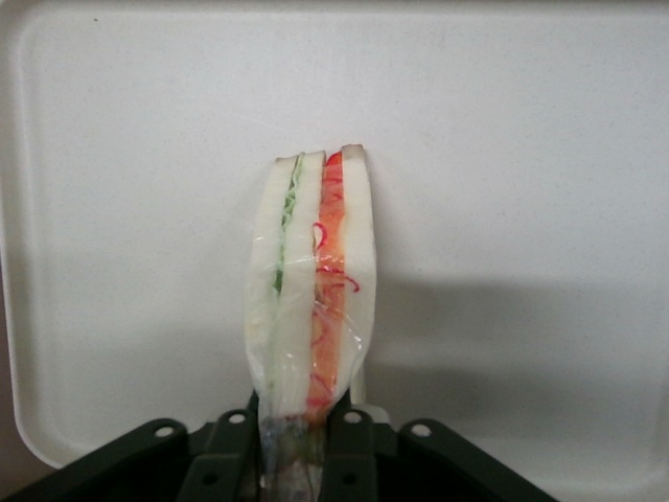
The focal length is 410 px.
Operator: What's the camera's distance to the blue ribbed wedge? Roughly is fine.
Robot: The camera can't see the blue ribbed wedge from here.
Operator: Does the camera see the surface at (619,147) at a greater distance than the wrapped wedge?
Robot: yes
